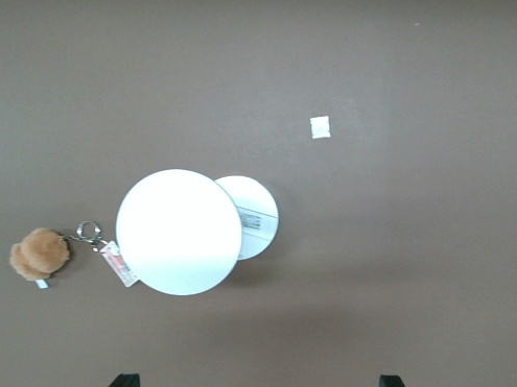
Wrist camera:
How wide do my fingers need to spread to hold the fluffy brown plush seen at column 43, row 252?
Maybe 0.080 metres.
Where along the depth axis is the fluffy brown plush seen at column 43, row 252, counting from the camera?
0.569 metres from the camera.
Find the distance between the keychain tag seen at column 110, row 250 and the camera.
0.604 metres.
